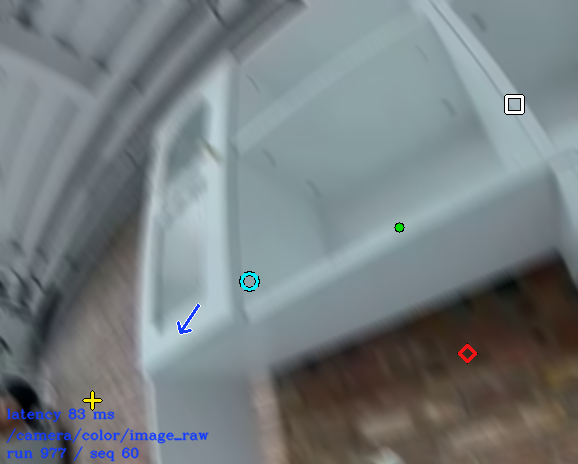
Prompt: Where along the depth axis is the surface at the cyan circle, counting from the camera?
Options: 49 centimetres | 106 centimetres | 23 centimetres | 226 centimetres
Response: 49 centimetres

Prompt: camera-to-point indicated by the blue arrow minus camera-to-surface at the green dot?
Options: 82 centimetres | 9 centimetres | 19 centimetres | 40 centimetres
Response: 19 centimetres

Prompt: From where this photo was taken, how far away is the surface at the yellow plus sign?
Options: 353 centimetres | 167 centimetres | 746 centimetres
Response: 167 centimetres

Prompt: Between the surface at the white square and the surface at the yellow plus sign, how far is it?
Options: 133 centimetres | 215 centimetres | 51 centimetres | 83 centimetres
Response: 215 centimetres

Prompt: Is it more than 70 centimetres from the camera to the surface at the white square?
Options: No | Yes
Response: No

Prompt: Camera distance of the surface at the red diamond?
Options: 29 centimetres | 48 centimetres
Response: 48 centimetres

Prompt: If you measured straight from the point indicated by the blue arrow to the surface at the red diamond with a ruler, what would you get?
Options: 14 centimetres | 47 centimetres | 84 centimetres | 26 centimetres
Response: 47 centimetres

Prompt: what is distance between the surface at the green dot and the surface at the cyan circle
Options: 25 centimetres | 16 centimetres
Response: 25 centimetres

